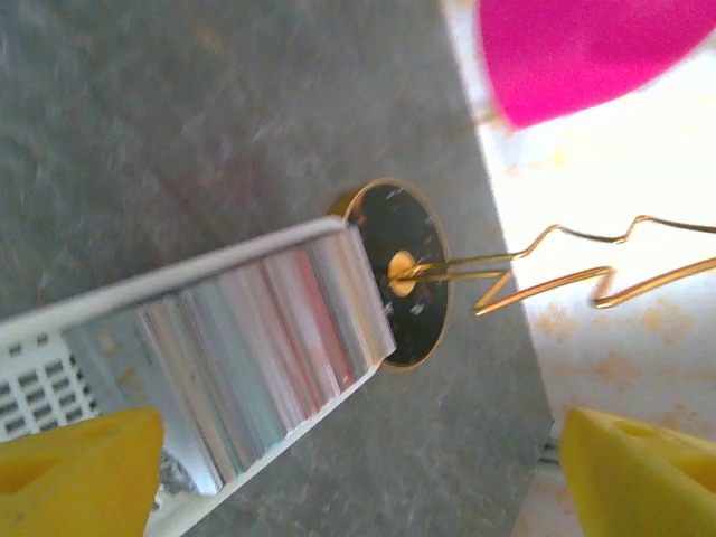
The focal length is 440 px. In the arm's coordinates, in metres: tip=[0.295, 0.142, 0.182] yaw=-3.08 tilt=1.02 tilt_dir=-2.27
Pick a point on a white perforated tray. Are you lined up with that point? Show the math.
White perforated tray: pixel (46, 394)
Going straight down, the gripper lands at: (121, 394)
Offset right in the image ~ -0.020 m
Offset up in the image ~ 0.000 m
Image right, in the arm's axes = (cos(yaw), sin(yaw)) = (cos(-3.08), sin(-3.08)) = (-0.998, -0.062)
Image up, in the arm's axes = (-sin(yaw), cos(yaw)) = (0.062, -0.998)
Move = offset right * image right + offset up * image up = -0.020 * (-0.998, -0.062) + 0.000 * (0.062, -0.998) = (0.020, 0.001) m
Goal = tip + move = (0.295, 0.142) + (0.020, 0.001) = (0.315, 0.143) m
Length of the move = sqrt(0.020**2 + 0.001**2) = 0.02002 m
Lined up (within 0.02 m)? 0.02002 >= 0.02, so no
